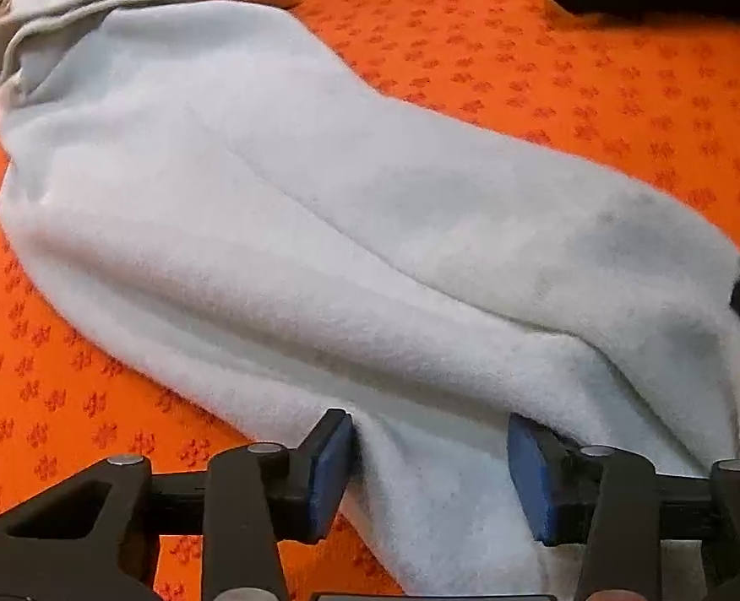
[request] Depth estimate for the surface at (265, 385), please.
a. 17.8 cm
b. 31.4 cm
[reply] a.
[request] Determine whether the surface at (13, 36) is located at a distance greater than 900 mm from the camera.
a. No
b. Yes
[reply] a.
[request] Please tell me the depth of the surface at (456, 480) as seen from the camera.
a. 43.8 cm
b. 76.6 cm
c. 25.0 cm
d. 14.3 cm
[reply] d.
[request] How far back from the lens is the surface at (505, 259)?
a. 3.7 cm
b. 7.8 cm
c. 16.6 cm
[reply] c.
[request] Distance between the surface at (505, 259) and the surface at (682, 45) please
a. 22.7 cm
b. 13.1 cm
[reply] a.
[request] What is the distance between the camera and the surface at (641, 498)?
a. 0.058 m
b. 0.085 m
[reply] b.
